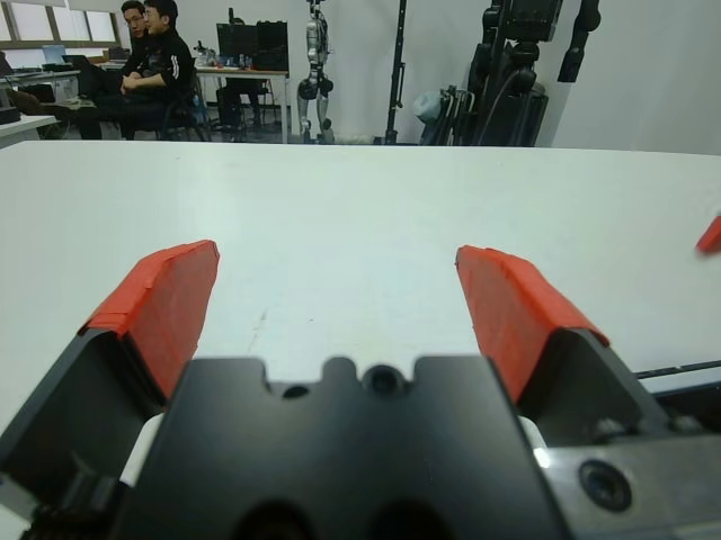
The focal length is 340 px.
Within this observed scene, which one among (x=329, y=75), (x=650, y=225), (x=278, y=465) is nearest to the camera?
(x=278, y=465)

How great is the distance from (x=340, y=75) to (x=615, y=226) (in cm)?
336.9

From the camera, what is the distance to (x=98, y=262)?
24.8 cm

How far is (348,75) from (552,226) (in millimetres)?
3352

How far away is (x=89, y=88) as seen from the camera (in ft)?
7.530

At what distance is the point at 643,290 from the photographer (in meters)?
0.254

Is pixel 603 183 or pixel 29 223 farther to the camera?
pixel 603 183

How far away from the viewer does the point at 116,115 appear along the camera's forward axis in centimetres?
225.5

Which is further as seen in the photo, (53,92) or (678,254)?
(53,92)

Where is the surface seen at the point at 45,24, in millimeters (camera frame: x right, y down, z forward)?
(-2919, -2581, 3214)

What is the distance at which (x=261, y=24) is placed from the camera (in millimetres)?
3234

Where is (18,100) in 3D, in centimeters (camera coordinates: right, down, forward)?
(-167.4, -95.5, 171.0)

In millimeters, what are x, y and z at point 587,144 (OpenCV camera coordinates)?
(1808, -1010, 2446)

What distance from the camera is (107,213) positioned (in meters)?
0.324

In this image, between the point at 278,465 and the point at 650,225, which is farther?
the point at 650,225

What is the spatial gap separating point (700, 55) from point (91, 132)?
3.965m

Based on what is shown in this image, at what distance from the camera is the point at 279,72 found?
10.655 feet

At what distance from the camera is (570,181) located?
19.13 inches

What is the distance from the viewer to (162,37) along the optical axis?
93.32 inches

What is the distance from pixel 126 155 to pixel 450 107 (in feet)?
8.930

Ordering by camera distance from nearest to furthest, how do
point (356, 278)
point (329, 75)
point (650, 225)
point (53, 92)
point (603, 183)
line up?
point (356, 278)
point (650, 225)
point (603, 183)
point (53, 92)
point (329, 75)

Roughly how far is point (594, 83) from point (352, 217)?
2.884 m

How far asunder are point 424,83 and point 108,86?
99.37 inches
